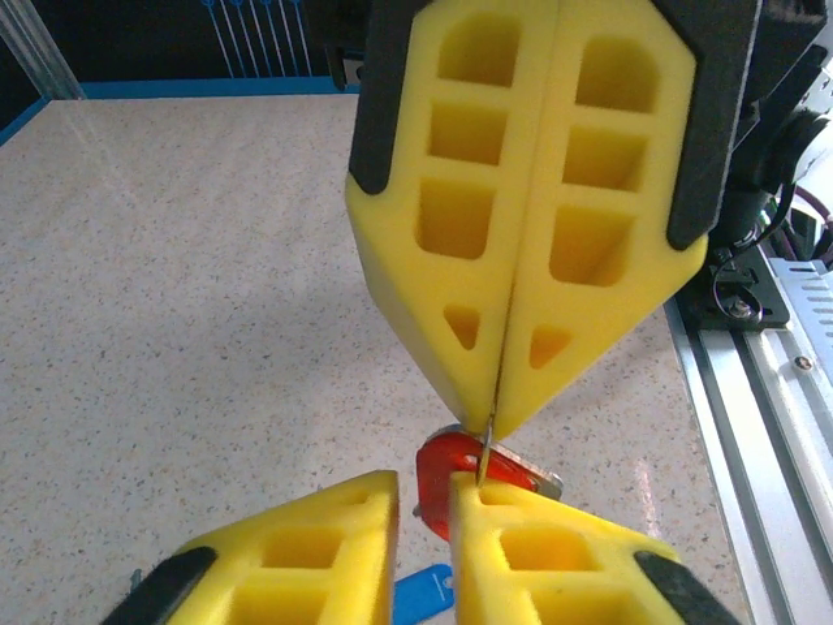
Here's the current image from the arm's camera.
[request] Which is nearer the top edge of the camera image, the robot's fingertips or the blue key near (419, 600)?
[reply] the robot's fingertips
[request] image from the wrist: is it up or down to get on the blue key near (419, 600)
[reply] down
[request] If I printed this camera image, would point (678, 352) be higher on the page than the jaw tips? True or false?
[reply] true
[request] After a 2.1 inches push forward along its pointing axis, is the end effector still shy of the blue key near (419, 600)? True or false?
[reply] true
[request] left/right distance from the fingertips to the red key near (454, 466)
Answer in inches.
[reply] 0.2 inches right
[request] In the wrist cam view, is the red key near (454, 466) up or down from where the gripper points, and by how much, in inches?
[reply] 0.4 inches up
